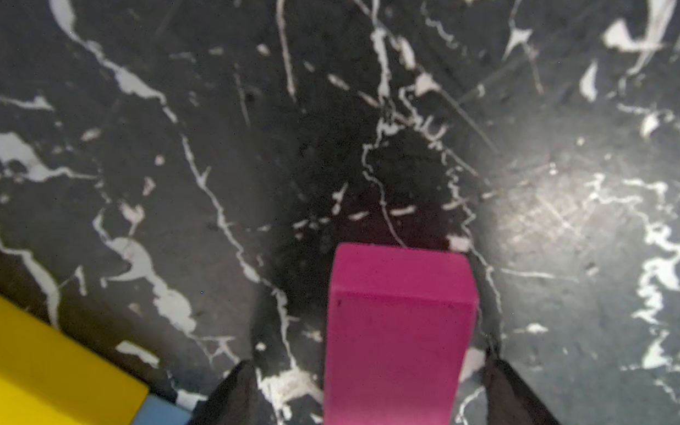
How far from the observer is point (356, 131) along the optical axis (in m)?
0.072

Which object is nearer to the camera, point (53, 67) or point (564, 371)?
point (53, 67)

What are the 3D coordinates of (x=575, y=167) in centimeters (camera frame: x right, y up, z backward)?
(4.8, 0.9, -7.0)

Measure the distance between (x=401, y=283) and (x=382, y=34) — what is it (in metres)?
0.043

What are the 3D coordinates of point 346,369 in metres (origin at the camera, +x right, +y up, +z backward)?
(0.002, -0.030, -0.079)

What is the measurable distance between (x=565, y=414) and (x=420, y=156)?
0.085m

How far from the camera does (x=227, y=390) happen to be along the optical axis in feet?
0.275

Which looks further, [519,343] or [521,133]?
[519,343]

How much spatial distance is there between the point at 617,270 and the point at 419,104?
5.9cm

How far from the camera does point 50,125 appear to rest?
0.260 ft

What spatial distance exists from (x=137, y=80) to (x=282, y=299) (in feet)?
0.178

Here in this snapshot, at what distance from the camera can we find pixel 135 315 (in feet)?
0.334

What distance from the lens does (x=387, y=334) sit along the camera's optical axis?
7.4 cm

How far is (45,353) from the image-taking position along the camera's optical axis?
0.101 meters

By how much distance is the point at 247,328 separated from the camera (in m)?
0.100

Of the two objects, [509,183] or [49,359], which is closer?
[509,183]

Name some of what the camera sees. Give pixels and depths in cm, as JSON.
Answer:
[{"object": "magenta block", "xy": [396, 364], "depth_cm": 7.7}]

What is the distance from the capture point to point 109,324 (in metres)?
0.104
